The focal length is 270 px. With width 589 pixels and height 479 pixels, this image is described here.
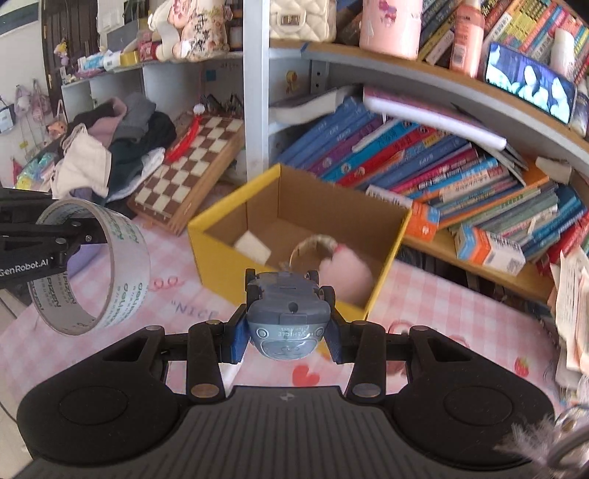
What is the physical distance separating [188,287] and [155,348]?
0.35m

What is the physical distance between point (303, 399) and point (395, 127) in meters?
0.47

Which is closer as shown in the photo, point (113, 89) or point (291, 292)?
point (291, 292)

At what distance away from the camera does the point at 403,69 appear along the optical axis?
374mm

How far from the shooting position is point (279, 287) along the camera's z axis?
0.395 feet

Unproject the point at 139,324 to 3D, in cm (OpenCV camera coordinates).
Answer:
(-21.2, 11.5, 35.0)

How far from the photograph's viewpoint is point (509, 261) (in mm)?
377

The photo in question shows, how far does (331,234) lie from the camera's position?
492 mm

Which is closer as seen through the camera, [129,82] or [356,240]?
[356,240]

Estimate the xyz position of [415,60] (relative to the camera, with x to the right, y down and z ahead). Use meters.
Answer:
(0.182, -0.256, 0.286)

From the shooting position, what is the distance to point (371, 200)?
1.338 feet

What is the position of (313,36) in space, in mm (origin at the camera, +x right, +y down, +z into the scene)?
(44, -319, 329)

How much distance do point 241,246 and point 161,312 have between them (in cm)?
15.9

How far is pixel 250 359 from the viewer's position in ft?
1.07

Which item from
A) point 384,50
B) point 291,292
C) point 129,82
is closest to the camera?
point 291,292

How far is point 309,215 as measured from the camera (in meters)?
0.49

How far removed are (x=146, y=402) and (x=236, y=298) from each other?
1.058 feet

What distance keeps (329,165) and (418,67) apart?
0.27 m

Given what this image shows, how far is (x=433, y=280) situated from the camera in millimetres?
434

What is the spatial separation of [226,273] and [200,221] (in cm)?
7.6

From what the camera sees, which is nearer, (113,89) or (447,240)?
(447,240)

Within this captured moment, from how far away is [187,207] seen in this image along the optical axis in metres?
0.48

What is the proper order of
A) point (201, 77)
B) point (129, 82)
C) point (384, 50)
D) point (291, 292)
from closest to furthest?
1. point (291, 292)
2. point (384, 50)
3. point (201, 77)
4. point (129, 82)
